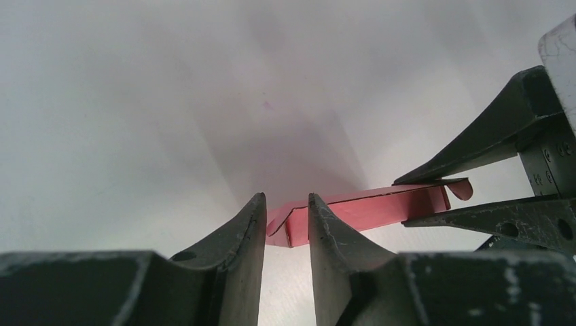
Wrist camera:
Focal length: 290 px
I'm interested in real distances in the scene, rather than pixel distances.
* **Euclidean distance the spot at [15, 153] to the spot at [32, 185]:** 2.7 cm
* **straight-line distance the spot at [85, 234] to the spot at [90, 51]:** 15.4 cm
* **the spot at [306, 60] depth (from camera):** 30.5 cm
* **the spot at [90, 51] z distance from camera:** 24.7 cm
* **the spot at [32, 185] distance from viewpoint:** 22.4 cm
